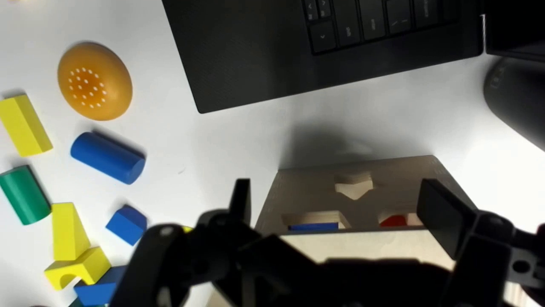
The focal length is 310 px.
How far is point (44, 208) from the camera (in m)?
0.349
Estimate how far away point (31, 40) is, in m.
0.287
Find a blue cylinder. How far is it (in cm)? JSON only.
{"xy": [107, 157], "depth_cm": 29.3}
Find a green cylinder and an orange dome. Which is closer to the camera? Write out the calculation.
Green cylinder: at (24, 196), depth ≈ 33.5 cm
Orange dome: at (94, 81), depth ≈ 27.2 cm
Depths: 27.2 < 33.5
Answer: orange dome
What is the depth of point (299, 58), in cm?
24.3
